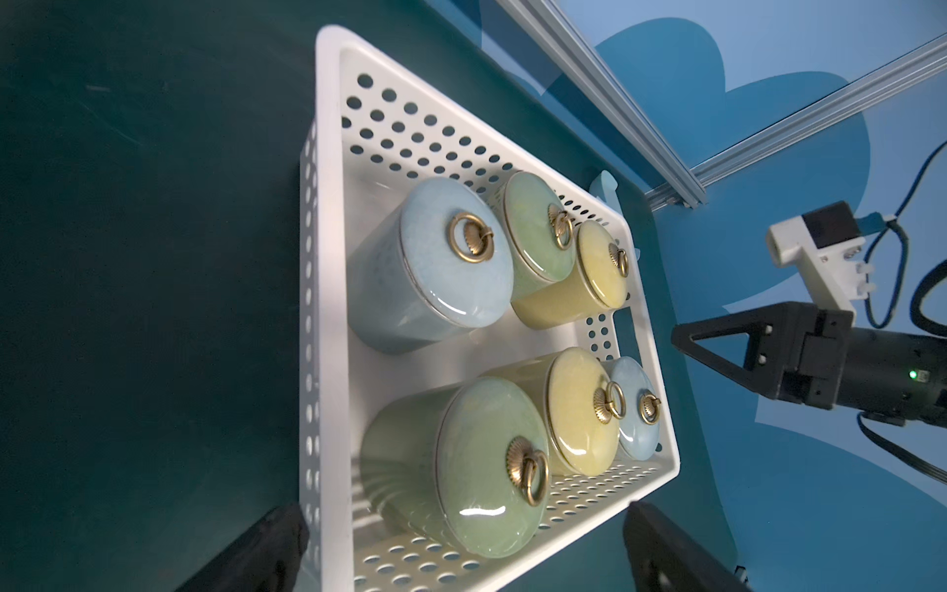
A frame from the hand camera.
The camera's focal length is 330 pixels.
Operator: If the robot must leave behind whichever item appears nearer the bottom of the photo, which of the pale blue canister @ (x=429, y=270) or the green canister @ (x=455, y=461) does it take?
Robot: The pale blue canister.
Operator: Which side of the photo, top or bottom, should a crop start from so that the pale blue canister @ (x=429, y=270) disappears before the green canister @ (x=455, y=461)?
Robot: Top.
